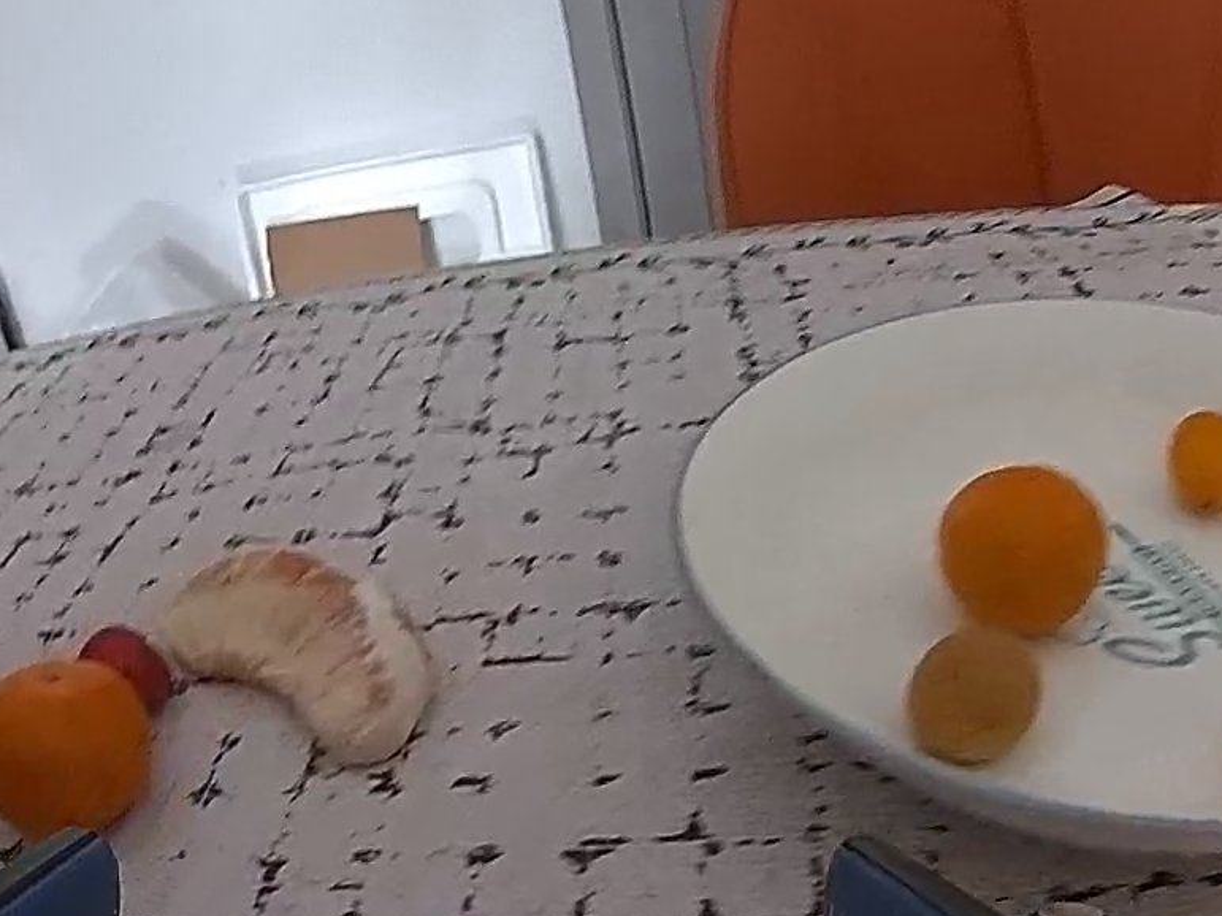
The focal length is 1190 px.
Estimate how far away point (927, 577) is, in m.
0.263
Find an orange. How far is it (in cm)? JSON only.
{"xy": [1026, 541], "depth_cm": 22.4}
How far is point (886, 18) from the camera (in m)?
0.662
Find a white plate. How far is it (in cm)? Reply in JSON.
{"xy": [813, 498], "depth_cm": 27.4}
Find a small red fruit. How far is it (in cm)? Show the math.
Location: (118, 648)
Edges: (96, 632), (172, 697)
Size in pixels = sqrt((172 - 96)**2 + (697 - 632)**2) = 100 px
Physical size ~ 2.5 cm
Distance from the camera = focal length * physical size / size in pixels = 1190 * 2.5 / 100 = 29.8 cm
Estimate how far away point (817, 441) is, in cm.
28.6
